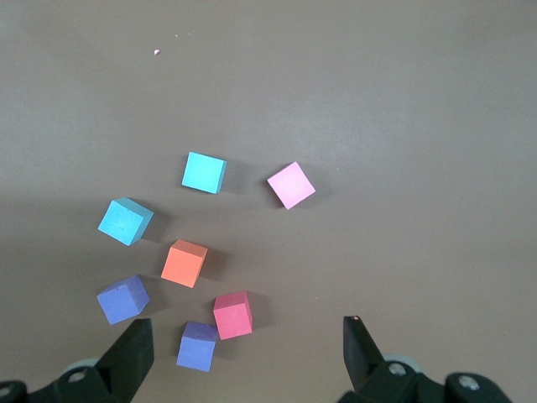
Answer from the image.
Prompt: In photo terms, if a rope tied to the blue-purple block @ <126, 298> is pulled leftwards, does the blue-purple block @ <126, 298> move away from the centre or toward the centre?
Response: Away from the centre.

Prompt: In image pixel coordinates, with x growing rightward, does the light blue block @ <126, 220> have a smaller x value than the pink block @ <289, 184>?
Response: Yes.

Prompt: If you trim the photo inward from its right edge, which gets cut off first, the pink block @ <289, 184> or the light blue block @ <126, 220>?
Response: The pink block.

